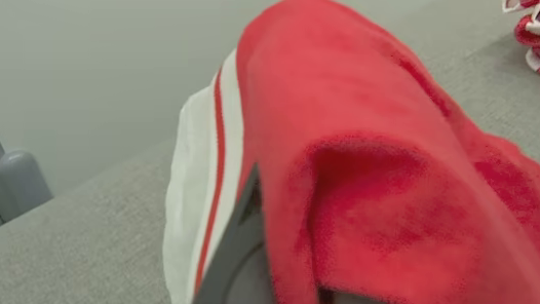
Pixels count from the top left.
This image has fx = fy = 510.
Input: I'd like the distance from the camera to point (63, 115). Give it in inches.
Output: 23.9 inches
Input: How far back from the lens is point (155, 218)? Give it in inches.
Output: 12.1 inches
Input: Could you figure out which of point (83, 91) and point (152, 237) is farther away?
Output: Point (83, 91)
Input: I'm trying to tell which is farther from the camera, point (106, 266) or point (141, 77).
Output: Point (141, 77)
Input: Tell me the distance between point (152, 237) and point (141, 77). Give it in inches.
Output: 15.7 inches
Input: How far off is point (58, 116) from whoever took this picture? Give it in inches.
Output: 23.7 inches
